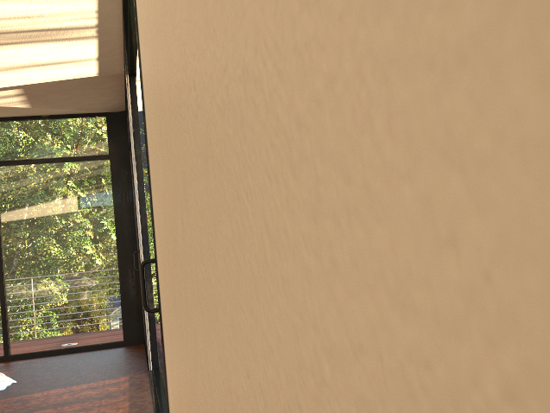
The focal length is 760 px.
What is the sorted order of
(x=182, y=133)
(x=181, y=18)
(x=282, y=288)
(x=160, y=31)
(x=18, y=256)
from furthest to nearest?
(x=18, y=256) > (x=160, y=31) > (x=182, y=133) > (x=181, y=18) > (x=282, y=288)

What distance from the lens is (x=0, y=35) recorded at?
4.74m

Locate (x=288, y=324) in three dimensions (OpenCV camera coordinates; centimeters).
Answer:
(0, 4, 25)

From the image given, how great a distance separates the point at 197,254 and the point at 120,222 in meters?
7.89

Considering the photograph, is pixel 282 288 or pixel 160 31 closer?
pixel 282 288

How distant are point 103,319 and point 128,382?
7.45 ft

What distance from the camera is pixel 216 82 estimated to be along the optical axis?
0.38 m

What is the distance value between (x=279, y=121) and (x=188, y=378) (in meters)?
0.60

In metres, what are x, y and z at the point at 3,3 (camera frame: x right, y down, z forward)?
(-1.44, -1.08, 4.19)

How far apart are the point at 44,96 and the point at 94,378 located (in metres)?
2.42

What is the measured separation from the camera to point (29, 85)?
6.20 metres

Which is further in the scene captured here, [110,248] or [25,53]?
[110,248]

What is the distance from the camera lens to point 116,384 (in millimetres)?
6051

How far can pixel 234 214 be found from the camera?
355 millimetres

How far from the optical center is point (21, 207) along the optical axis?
814 centimetres

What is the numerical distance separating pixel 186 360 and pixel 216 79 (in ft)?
1.62

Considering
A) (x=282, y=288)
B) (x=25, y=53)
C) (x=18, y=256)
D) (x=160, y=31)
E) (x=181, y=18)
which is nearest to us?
(x=282, y=288)

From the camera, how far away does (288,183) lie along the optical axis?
0.23 meters

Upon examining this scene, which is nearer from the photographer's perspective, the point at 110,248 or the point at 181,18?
the point at 181,18

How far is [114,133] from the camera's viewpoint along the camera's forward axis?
834 centimetres

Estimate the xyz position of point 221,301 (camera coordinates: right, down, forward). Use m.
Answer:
(-0.03, 0.05, 0.44)

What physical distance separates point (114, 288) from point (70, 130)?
5.64 ft

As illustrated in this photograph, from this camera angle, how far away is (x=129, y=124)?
21.3 ft
